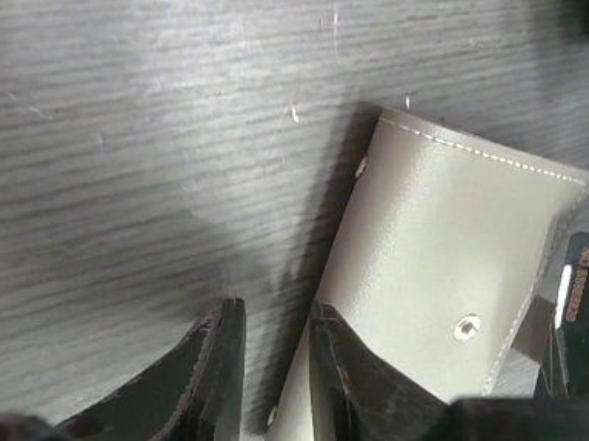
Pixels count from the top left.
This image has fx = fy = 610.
Let me know how far beyond the spot at pixel 113,100 the spot at pixel 477,16 sits along the viewing direction.
4.2 cm
Need depth of the spot at pixel 345,168 from the camera.
15.6 cm
Check the photo: how much farther is the spot at pixel 77,361 than the spot at pixel 117,418?
5.9 cm
Quick check: how far is the spot at pixel 117,418 from the spot at pixel 266,57?
8.5 cm
Find the depth of the spot at pixel 266,57.
13.3 cm
